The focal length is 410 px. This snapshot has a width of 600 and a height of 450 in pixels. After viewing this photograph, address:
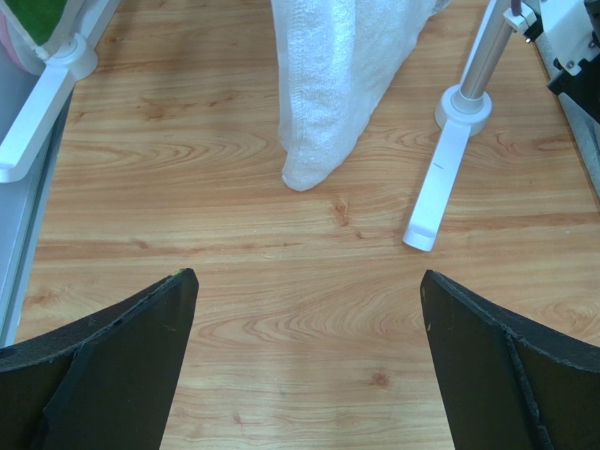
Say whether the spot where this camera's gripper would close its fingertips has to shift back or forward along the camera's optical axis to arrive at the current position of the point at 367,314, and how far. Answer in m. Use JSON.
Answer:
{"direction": "forward", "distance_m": 0.240}

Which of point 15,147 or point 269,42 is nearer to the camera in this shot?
point 15,147

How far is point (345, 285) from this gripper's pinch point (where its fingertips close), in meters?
0.259

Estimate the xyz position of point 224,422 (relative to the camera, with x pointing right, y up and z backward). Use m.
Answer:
(-0.066, -0.175, -0.357)

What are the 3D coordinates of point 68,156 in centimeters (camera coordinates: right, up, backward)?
(-26.8, 7.9, -47.5)

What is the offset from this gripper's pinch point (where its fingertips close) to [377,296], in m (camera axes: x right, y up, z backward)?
(0.073, -0.050, -0.246)

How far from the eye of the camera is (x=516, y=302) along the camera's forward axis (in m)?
0.386

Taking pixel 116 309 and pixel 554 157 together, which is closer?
pixel 116 309

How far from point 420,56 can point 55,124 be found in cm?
46.6

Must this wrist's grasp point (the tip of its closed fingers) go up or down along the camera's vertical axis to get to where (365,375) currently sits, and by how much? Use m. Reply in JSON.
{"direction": "down", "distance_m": 0.117}

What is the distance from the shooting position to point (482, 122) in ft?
1.448

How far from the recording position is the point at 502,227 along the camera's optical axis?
1.371 ft

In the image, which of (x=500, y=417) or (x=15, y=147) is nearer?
(x=500, y=417)

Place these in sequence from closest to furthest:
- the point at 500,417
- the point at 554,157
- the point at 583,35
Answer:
the point at 500,417 → the point at 583,35 → the point at 554,157

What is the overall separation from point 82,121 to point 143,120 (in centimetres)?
7.5

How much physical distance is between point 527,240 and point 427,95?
20.6 cm

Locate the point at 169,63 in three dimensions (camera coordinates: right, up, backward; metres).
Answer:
(-0.167, 0.208, -0.525)

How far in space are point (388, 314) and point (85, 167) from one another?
37.3 cm

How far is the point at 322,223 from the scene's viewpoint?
0.428m

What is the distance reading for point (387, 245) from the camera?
415 millimetres

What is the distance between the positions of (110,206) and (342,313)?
0.276 m

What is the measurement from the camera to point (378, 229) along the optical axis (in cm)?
42.3

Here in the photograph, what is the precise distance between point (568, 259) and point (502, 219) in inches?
2.92

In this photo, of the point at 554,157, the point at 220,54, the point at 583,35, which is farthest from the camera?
the point at 220,54

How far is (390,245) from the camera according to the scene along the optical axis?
415 mm

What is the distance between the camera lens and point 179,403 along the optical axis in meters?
0.365

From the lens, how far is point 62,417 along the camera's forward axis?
0.229 feet
